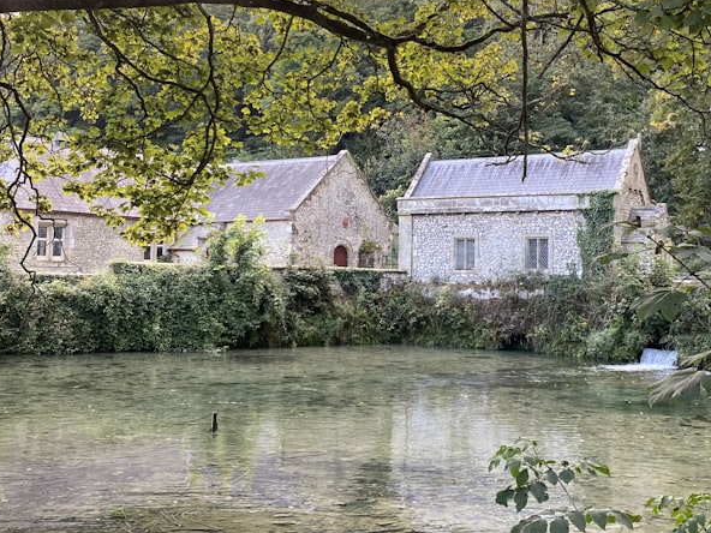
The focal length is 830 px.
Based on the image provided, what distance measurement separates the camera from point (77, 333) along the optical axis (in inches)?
879

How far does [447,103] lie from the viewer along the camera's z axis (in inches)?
206

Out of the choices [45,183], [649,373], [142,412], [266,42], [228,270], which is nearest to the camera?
[142,412]

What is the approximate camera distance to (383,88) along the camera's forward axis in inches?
238

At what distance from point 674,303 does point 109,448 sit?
899 centimetres

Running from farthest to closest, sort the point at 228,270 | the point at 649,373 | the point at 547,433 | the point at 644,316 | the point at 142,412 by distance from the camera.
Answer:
1. the point at 228,270
2. the point at 649,373
3. the point at 142,412
4. the point at 547,433
5. the point at 644,316

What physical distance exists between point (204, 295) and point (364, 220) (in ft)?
39.6

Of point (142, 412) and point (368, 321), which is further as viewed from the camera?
point (368, 321)

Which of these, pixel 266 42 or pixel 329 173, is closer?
pixel 329 173

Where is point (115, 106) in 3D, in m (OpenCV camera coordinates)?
(-1.82, -1.23, 6.41)

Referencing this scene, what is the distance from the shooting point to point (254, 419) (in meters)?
12.6

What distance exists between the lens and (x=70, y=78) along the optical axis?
680cm

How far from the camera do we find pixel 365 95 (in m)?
6.27

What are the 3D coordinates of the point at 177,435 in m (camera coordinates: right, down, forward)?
(-2.30, 2.18, 11.16)

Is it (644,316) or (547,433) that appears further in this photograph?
(547,433)

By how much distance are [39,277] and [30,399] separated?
7761mm

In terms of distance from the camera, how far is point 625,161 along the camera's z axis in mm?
26561

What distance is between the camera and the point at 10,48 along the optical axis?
21.6ft

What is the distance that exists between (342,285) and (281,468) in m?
19.2

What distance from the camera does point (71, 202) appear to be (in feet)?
97.1

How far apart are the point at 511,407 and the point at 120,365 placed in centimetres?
1002

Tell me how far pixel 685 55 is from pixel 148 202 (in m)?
4.26

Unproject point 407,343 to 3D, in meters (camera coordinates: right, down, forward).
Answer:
(1.78, 2.58, 27.85)
